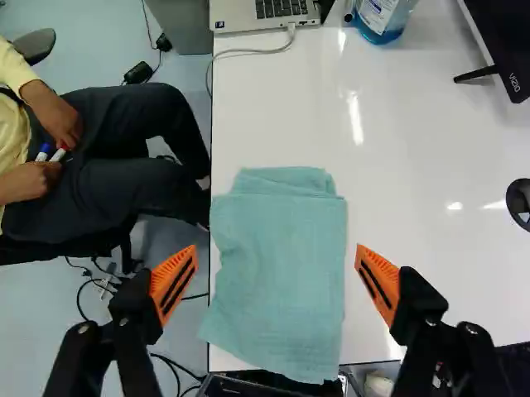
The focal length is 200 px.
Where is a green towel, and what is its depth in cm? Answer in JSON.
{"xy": [281, 268], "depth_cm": 27.0}
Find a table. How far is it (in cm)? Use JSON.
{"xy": [422, 174], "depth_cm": 31.2}
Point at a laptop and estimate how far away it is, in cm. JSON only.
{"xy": [261, 11], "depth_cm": 39.4}
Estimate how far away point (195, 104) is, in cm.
127.7
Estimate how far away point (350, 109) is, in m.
0.346
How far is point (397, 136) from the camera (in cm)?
33.1
